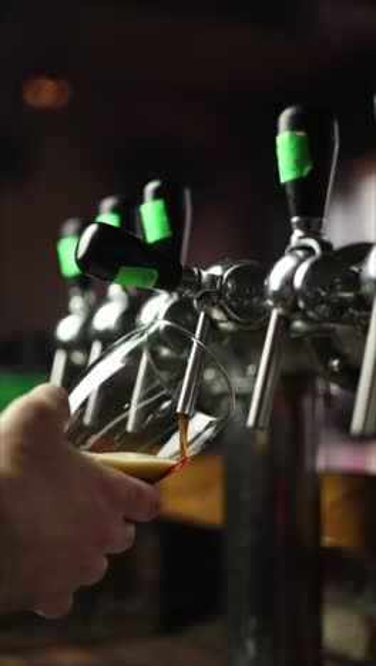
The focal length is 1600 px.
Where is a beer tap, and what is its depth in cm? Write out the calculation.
Location: (305, 241)
Edge pixels: (265, 429), (316, 110)
Span in the image = sqrt((316 - 265)^2 + (429 - 110)^2) = 323 px
Actual span ≈ 23.2 cm
Distance from the camera = focal length * actual span / span in the image = 1600 * 23.2 / 323 = 114.9 cm
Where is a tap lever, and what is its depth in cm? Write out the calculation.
Location: (306, 162)
Edge pixels: (306, 107), (309, 232)
Span in the image = sqrt((309 - 306)^2 + (232 - 107)^2) = 125 px
Actual span ≈ 9.0 cm
Distance from the camera = focal length * actual span / span in the image = 1600 * 9.0 / 125 = 115.2 cm
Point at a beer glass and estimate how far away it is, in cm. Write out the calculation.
Location: (148, 403)
Edge pixels: (79, 447), (217, 357)
Span in the image = sqrt((217 - 79)^2 + (447 - 357)^2) = 165 px
Actual span ≈ 11.3 cm
Distance from the camera = focal length * actual span / span in the image = 1600 * 11.3 / 165 = 109.6 cm
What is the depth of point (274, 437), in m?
1.396
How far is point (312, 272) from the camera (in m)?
1.113
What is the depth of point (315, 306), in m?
1.121
